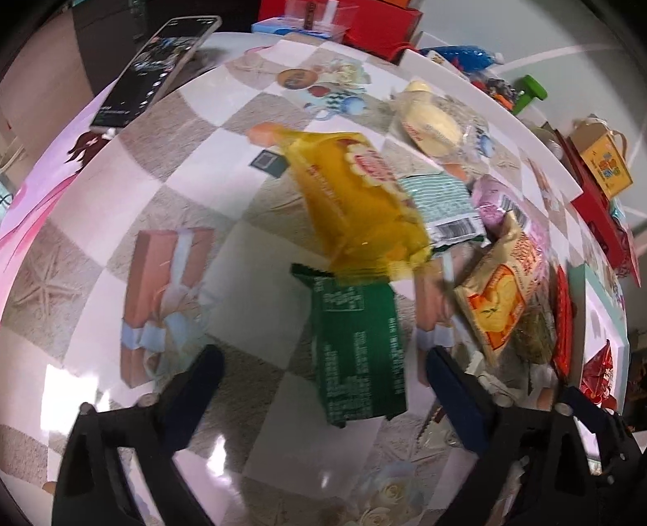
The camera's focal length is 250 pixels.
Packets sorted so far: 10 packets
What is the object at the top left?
A mobile phone
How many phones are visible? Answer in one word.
One
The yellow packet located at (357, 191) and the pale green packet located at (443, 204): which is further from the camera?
the pale green packet
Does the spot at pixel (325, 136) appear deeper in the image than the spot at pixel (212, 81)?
nope
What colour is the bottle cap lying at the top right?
The bottle cap at the top right is white.
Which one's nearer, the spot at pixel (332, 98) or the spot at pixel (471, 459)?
the spot at pixel (471, 459)
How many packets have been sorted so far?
So far, 10 packets have been sorted.
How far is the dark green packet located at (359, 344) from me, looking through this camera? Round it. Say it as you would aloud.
eleven centimetres
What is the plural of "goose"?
Geese
